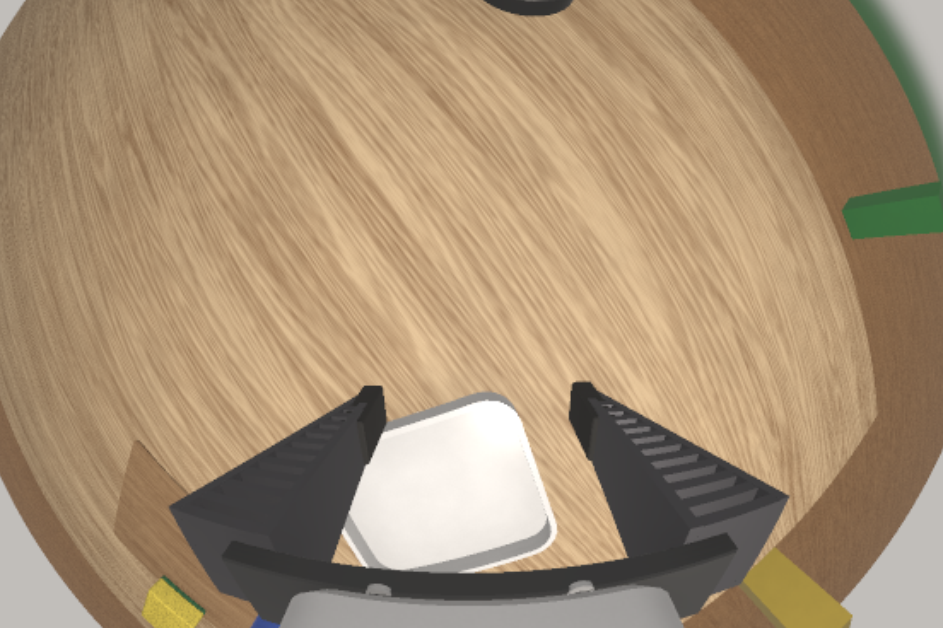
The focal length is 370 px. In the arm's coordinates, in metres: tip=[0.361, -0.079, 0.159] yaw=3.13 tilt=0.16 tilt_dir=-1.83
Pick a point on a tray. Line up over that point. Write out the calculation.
Tray: at (451, 492)
Going straight down, the gripper lands at: (471, 358)
Offset right in the image ≈ -0.016 m
Offset up in the image ≈ -0.100 m
Image right, in the arm's axes = (cos(yaw), sin(yaw)) = (cos(3.13), sin(3.13)) = (-1.000, 0.012)
Image up, in the arm's axes = (-sin(yaw), cos(yaw)) = (-0.012, -1.000)
Move = offset right × image right + offset up × image up = -0.016 × (-1.000, 0.012) + (-0.100) × (-0.012, -1.000) = (0.017, 0.100) m
New position = tip + move = (0.361, -0.079) + (0.017, 0.100) = (0.378, 0.021) m
Distance to move = √(0.017² + 0.100²) = 0.101 m
Lined up to begin with (within 0.02 m)? 0.101 ≥ 0.02, so no
